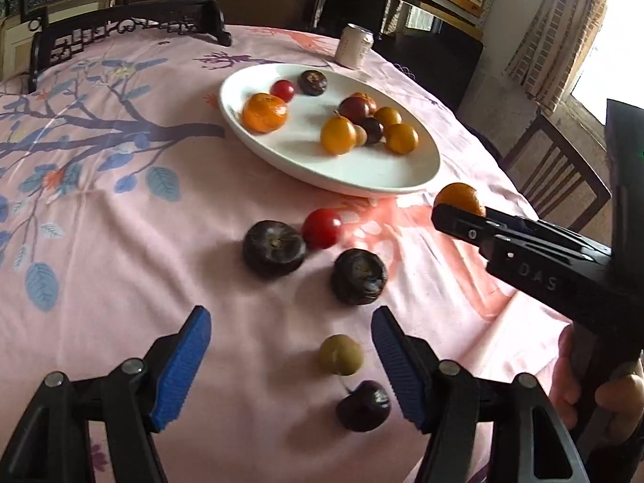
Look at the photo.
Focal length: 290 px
Quick check: the red tomato at pixel (322,227) wider than 0.5 inches?
A) Yes
B) No
Answer: A
Could you work out the distance between the red tomato at pixel (322,227) and the orange round fruit at pixel (265,111)?
A) 5.1 inches
B) 13.6 inches
C) 8.3 inches
Answer: A
which one is more distant the white plate at pixel (364,171) or the red tomato at pixel (322,227)
A) the red tomato
B) the white plate
Answer: B
